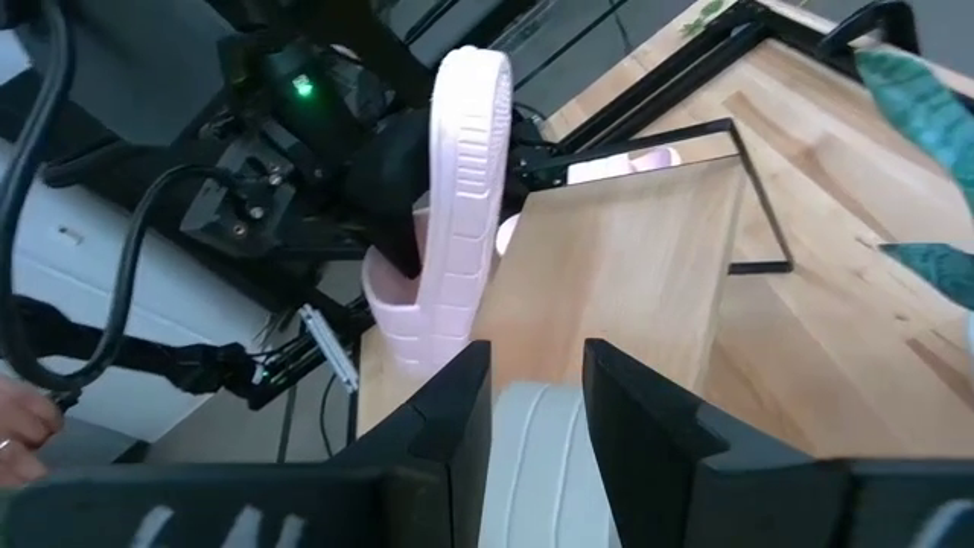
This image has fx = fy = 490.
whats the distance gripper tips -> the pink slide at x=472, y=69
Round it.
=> 16 centimeters
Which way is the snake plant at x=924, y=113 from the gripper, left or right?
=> right
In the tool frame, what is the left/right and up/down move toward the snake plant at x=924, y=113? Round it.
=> right by 17 centimeters; up by 5 centimeters
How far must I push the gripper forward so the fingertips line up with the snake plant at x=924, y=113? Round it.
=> 12 centimeters
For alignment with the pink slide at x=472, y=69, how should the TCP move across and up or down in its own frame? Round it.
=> left by 2 centimeters; up by 6 centimeters
